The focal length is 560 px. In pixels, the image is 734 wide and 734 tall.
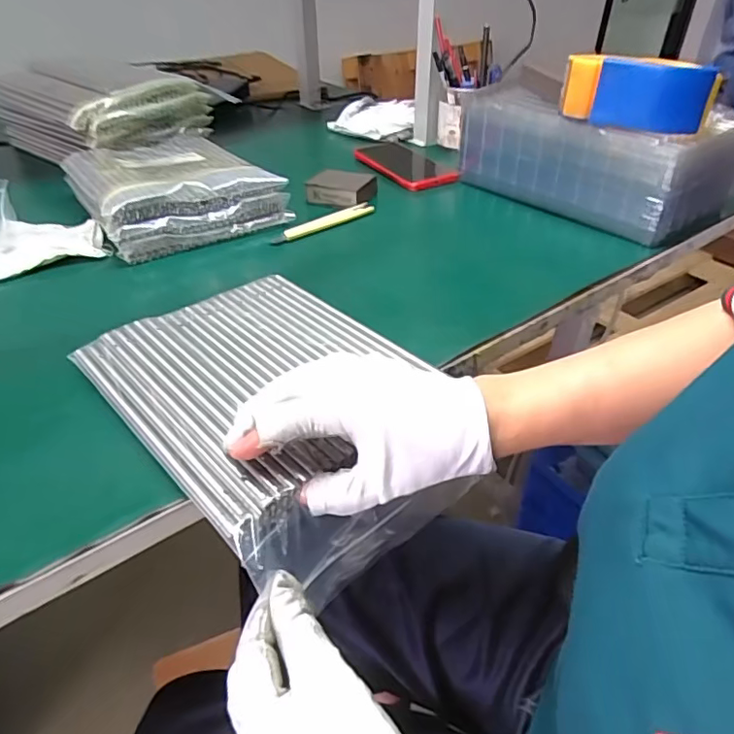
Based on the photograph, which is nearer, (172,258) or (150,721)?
(150,721)

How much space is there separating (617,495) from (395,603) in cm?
24.4

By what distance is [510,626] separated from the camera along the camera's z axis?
1.352ft

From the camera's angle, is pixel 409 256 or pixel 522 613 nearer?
pixel 522 613

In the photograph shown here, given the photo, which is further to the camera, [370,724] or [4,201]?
[4,201]

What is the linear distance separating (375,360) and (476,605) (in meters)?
0.208

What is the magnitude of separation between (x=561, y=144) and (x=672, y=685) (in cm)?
56.5

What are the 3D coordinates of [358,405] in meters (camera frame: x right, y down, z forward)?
(-0.005, 0.021, 0.307)

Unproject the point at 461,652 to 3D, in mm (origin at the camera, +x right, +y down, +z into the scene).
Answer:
(71, 215, 421)

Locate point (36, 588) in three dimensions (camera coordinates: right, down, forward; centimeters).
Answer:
(-16.9, 11.3, 28.6)

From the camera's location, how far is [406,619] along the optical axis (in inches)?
16.74

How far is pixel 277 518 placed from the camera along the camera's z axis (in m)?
0.305

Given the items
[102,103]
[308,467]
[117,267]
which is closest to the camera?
[308,467]

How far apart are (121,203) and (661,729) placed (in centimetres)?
54.2

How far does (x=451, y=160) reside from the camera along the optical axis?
796mm

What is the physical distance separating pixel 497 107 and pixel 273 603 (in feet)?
1.940

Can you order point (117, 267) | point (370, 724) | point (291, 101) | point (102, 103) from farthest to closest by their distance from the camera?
point (291, 101)
point (102, 103)
point (117, 267)
point (370, 724)

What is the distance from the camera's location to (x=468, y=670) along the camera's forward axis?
1.380 feet

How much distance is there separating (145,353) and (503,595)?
316 millimetres

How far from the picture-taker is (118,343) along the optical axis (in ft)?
1.358

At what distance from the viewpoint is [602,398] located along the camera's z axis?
1.090 ft

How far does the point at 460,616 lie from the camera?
41.9 cm

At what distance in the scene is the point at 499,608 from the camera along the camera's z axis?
1.355ft
